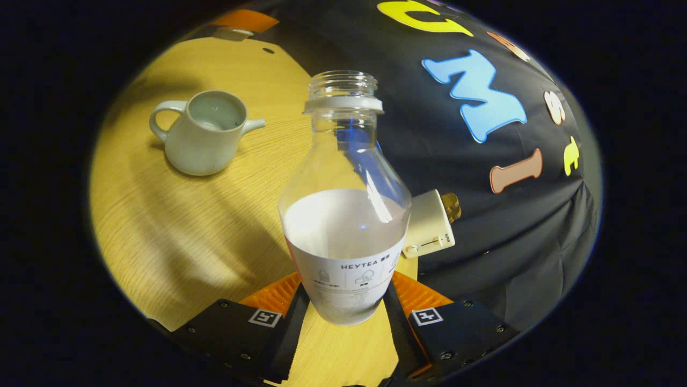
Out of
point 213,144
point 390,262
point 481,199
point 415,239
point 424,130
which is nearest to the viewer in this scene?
point 390,262

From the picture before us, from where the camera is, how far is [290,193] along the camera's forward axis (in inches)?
2.71

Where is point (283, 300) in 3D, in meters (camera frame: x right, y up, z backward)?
(-0.038, -0.071, -0.082)

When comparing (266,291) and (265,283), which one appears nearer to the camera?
(266,291)

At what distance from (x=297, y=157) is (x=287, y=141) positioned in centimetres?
3.9

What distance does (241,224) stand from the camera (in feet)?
0.527

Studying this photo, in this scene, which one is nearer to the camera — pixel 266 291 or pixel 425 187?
pixel 266 291

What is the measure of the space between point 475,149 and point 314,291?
58.2 cm

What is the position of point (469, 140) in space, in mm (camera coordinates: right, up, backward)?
(384, 203, -393)

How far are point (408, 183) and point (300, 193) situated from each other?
52.6cm

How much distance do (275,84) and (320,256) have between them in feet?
1.437

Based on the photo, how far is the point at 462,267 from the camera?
1.737ft

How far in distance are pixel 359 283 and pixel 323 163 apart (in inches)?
2.51

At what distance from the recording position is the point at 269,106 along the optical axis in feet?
0.859

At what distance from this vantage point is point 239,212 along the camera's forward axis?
0.541 feet

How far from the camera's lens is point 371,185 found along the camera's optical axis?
2.47 inches

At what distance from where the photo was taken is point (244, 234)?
15.9 centimetres

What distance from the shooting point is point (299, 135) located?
0.989ft

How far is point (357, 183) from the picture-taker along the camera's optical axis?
0.062m

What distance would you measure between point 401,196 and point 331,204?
0.098ft

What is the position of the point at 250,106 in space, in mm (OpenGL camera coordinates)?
(-165, 182, -224)

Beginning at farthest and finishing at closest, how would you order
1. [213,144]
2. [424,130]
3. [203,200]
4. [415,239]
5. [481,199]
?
[481,199] → [424,130] → [415,239] → [203,200] → [213,144]

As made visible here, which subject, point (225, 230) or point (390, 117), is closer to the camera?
point (225, 230)
